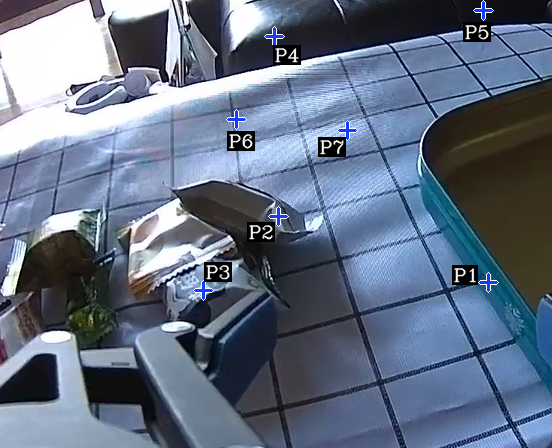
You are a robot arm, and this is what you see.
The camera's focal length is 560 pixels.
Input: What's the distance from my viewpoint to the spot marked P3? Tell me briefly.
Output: 232 mm.
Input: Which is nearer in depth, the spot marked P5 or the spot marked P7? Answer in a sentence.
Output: That would be the spot marked P7.
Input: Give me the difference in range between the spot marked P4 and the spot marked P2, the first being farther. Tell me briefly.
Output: Looks like 851 mm.
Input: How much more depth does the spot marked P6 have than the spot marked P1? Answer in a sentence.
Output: My estimate is 147 mm.
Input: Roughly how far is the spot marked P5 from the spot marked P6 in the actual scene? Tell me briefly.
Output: 936 mm
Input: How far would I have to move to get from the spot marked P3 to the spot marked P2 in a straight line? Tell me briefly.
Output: About 48 mm apart.
